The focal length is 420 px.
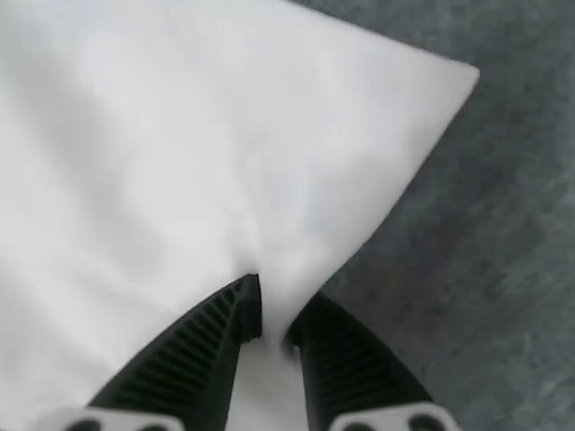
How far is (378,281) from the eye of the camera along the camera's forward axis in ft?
0.56

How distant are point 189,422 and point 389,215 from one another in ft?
0.36

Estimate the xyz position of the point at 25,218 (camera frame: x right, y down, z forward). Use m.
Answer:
(-0.082, 0.001, 0.132)

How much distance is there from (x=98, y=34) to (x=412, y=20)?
0.10 m

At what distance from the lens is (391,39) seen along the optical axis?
0.471ft

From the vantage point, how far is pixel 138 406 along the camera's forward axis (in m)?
0.08

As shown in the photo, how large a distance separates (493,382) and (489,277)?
54 millimetres

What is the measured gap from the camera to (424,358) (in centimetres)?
18.4

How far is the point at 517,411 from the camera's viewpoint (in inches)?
7.84

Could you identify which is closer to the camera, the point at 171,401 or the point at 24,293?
the point at 171,401

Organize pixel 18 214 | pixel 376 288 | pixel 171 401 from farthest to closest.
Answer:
pixel 376 288, pixel 18 214, pixel 171 401

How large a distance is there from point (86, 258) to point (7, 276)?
0.02 m

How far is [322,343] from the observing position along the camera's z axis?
99mm

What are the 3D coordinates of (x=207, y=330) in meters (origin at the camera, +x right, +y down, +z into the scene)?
(-0.019, 0.028, 0.102)

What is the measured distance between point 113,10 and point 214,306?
0.10 metres

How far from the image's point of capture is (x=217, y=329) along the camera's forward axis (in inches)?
4.04

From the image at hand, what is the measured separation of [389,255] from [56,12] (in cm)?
14.1

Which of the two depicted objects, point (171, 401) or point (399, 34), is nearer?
point (171, 401)

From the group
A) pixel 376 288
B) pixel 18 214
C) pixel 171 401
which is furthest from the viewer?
pixel 376 288

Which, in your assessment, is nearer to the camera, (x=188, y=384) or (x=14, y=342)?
(x=188, y=384)

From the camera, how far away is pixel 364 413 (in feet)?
0.25

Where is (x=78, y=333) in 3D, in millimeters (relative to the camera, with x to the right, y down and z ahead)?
(-69, 39, 140)

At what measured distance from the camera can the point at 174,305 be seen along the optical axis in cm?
13.9
